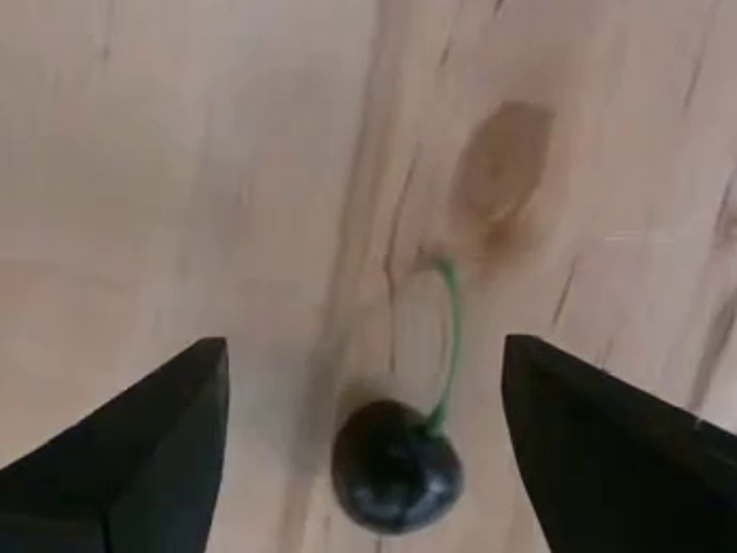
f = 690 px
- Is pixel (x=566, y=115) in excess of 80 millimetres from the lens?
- yes
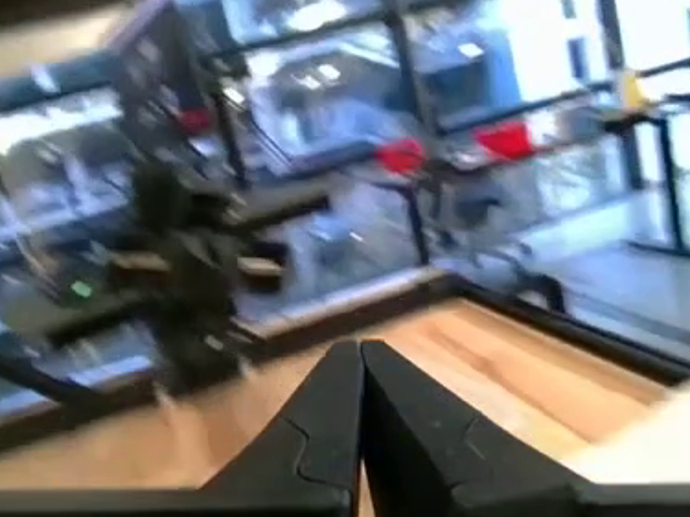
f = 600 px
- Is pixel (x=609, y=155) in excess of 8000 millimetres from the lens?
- no
